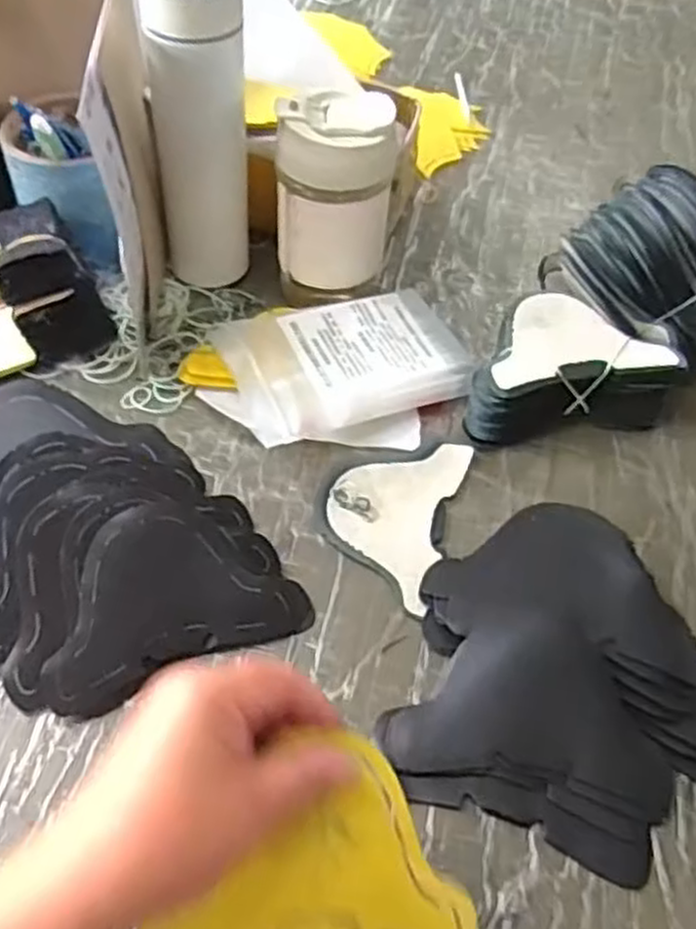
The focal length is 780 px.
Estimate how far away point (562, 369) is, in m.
0.532
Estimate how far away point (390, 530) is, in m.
0.496
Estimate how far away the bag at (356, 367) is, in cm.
56.1
